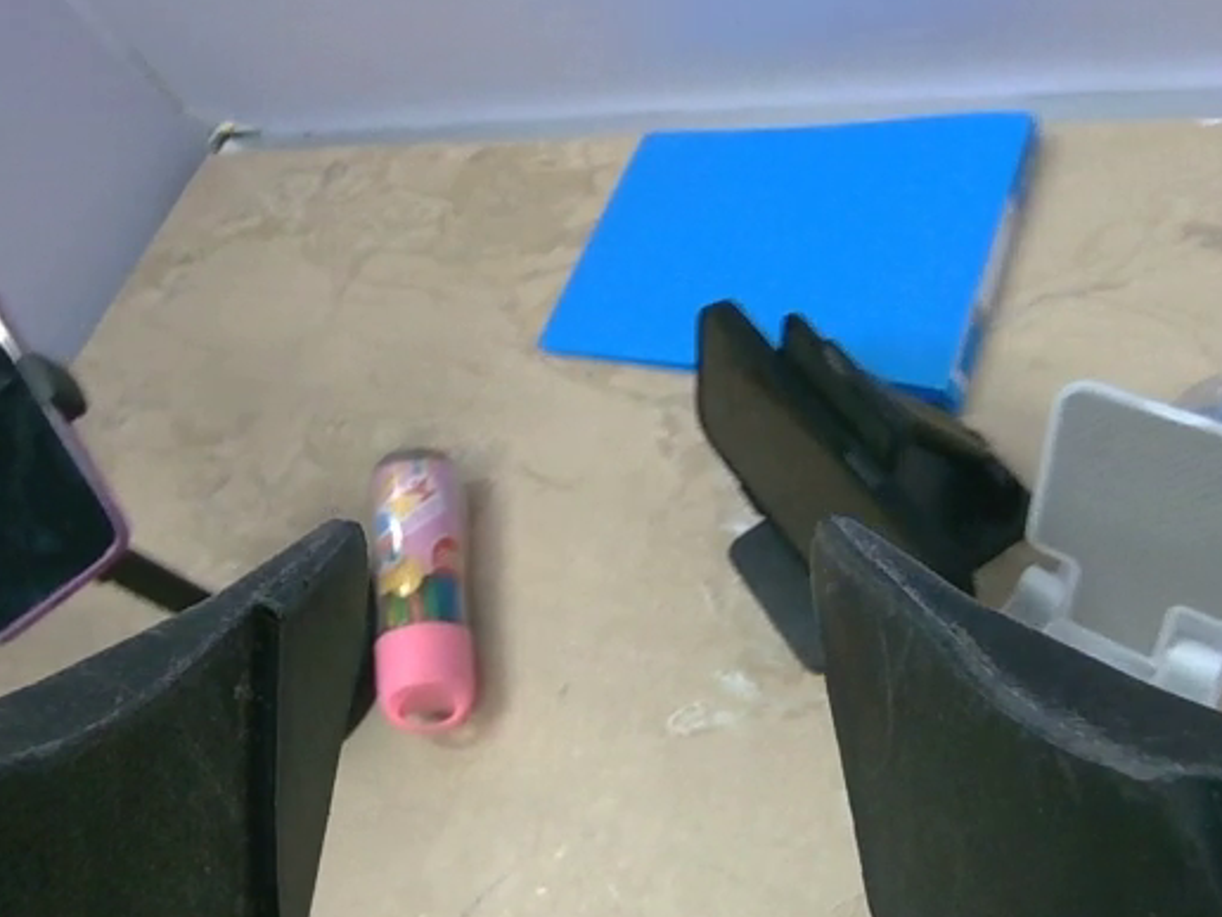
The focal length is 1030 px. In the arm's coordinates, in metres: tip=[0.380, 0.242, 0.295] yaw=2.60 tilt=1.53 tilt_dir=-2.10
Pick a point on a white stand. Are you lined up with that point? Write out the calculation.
White stand: pixel (1161, 494)
Going straight down, the gripper lands at: (909, 912)
Gap right in the image ≈ 0.104 m
Gap up in the image ≈ 0.085 m
Image right, in the arm's axes = (cos(yaw), sin(yaw)) = (cos(2.60), sin(2.60)) = (-0.857, 0.516)
Image up, in the arm's axes = (-sin(yaw), cos(yaw)) = (-0.516, -0.857)
Move = gap right × image right + gap up × image up = 0.104 × (-0.857, 0.516) + 0.085 × (-0.516, -0.857) = (-0.133, -0.019) m
Target = tip + move = (0.380, 0.242) + (-0.133, -0.019) = (0.247, 0.223) m
Distance to move = √((-0.133)² + (-0.019)²) = 0.134 m
Lined up (within 0.02 m)? 0.134 ≥ 0.02, so no
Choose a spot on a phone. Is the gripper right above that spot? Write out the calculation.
Phone: pixel (13, 512)
Going straight down, the gripper lands at: (909, 912)
Gap right in the image ≈ -0.281 m
Gap up in the image ≈ 0.128 m
Image right, in the arm's axes = (cos(yaw), sin(yaw)) = (cos(2.60), sin(2.60)) = (-0.857, 0.516)
Image up, in the arm's axes = (-sin(yaw), cos(yaw)) = (-0.516, -0.857)
Move = gap right × image right + gap up × image up = -0.281 × (-0.857, 0.516) + 0.128 × (-0.516, -0.857) = (0.175, -0.255) m
Target = tip + move = (0.380, 0.242) + (0.175, -0.255) = (0.555, -0.013) m
Distance to move = √(0.175² + (-0.255)²) = 0.309 m
Lined up (within 0.02 m)? 0.309 ≥ 0.02, so no
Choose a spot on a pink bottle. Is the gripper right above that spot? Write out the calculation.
Pink bottle: pixel (422, 648)
Going straight down, the gripper lands at: (909, 912)
Gap right in the image ≈ -0.180 m
Gap up in the image ≈ 0.112 m
Image right, in the arm's axes = (cos(yaw), sin(yaw)) = (cos(2.60), sin(2.60)) = (-0.857, 0.516)
Image up, in the arm's axes = (-sin(yaw), cos(yaw)) = (-0.516, -0.857)
Move = gap right × image right + gap up × image up = -0.180 × (-0.857, 0.516) + 0.112 × (-0.516, -0.857) = (0.096, -0.189) m
Target = tip + move = (0.380, 0.242) + (0.096, -0.189) = (0.476, 0.053) m
Distance to move = √(0.096² + (-0.189)²) = 0.212 m
Lined up (within 0.02 m)? 0.212 ≥ 0.02, so no
